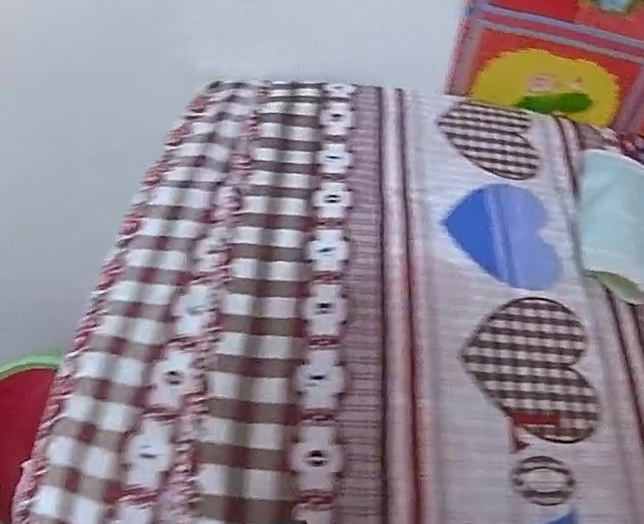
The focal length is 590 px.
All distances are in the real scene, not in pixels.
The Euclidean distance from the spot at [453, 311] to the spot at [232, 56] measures 26 centimeters.
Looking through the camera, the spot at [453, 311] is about 29 centimeters away.
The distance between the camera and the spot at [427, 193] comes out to 35 centimeters.
